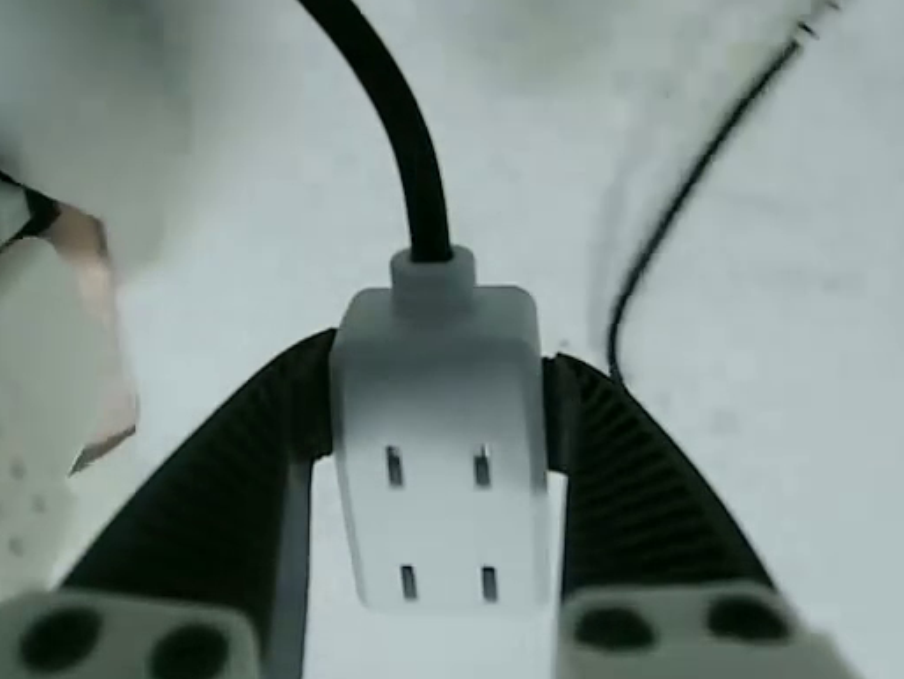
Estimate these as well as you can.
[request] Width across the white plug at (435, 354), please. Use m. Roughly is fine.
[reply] 0.03
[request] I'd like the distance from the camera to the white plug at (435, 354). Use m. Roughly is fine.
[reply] 0.12
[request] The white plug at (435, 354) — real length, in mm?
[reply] 56
